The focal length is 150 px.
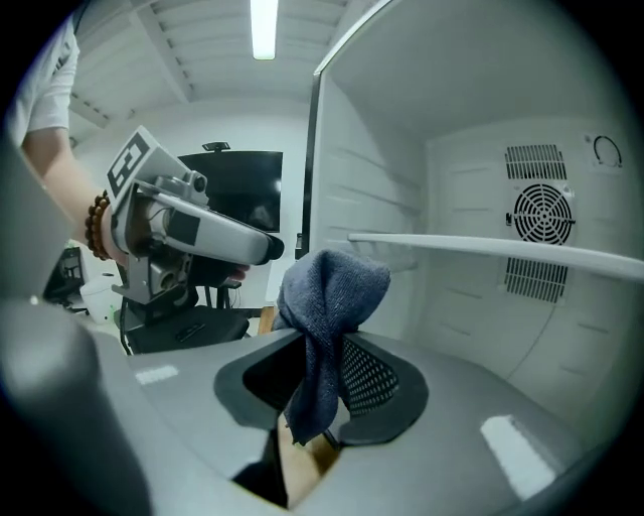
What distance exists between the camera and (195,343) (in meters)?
0.508

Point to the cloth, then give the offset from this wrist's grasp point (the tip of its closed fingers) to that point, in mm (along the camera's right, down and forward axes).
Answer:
[327,302], offset (7, -22, -12)

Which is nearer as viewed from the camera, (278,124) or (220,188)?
(220,188)

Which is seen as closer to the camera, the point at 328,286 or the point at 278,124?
the point at 328,286

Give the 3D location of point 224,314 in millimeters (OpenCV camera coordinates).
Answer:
(-602, 354, 760)

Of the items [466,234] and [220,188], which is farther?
[220,188]

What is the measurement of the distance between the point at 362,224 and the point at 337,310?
0.323ft

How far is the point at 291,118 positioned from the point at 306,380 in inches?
90.39

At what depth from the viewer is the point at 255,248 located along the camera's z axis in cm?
9.6

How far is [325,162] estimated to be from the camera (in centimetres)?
12.8

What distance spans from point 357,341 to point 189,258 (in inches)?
5.39

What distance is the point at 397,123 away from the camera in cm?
16.9

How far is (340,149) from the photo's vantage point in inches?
5.26

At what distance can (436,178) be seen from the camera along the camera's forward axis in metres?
0.206

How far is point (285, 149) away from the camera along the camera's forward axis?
1.518 metres

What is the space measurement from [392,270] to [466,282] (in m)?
0.121

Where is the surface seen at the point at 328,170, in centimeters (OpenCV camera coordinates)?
(0.1, -7.8, 13.1)

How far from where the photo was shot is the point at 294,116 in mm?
1489
